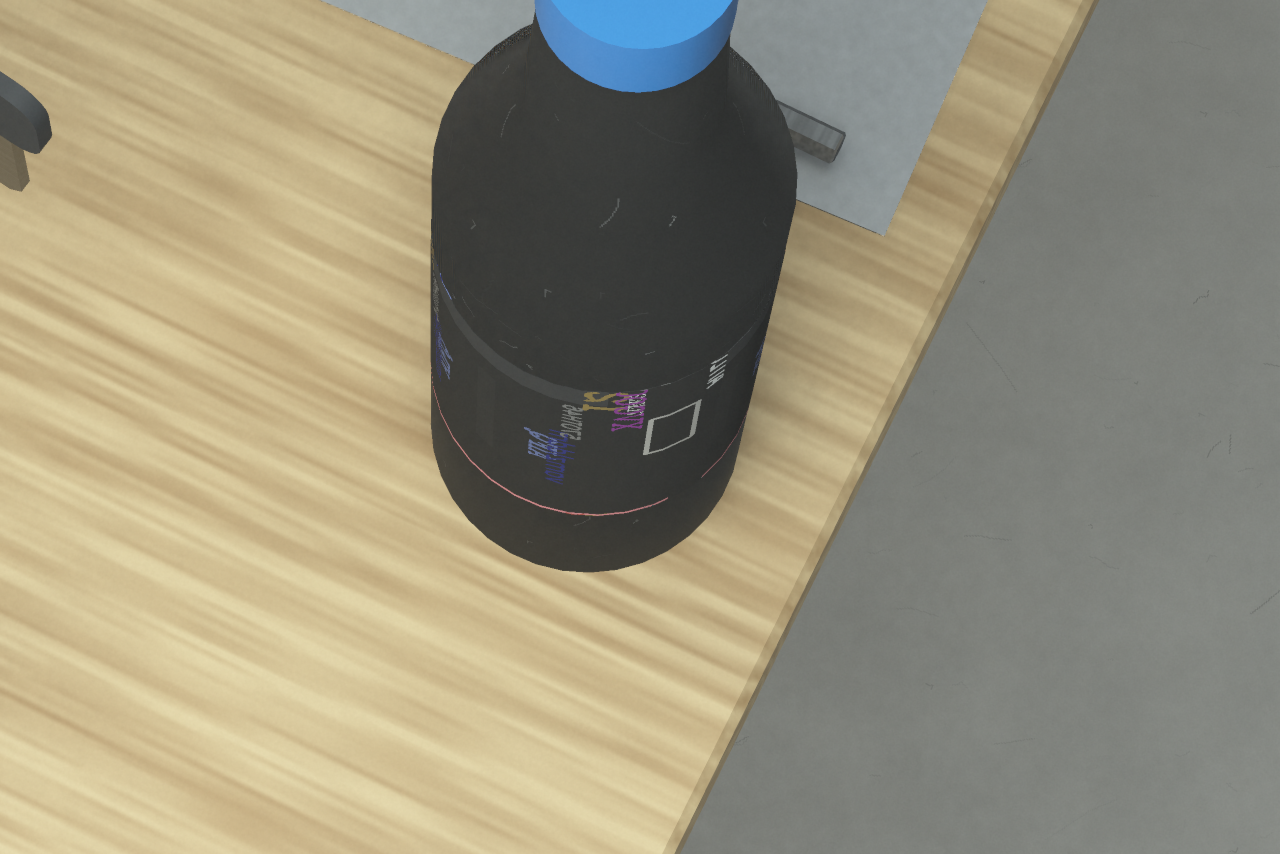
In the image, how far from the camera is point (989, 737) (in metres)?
1.63

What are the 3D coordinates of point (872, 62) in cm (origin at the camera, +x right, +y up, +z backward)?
(4.6, 7.2, -88.5)

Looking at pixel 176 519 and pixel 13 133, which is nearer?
pixel 13 133

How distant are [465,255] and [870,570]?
0.94 metres

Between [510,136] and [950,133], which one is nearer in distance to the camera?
[510,136]

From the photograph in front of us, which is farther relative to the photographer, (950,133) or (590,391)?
(950,133)

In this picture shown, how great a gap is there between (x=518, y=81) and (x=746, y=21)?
199 millimetres

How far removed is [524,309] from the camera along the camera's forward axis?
0.72 meters

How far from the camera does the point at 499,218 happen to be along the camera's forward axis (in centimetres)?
70.8

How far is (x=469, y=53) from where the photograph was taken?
88.2 centimetres

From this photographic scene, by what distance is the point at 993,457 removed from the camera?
1666mm

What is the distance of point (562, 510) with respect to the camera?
0.81 m

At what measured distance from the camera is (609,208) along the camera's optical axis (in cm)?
69.2

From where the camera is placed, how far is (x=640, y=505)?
813mm

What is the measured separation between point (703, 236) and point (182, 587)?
0.603 ft

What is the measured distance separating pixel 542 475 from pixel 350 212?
100mm

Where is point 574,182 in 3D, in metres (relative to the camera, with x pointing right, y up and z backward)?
(-0.010, 0.038, -0.689)
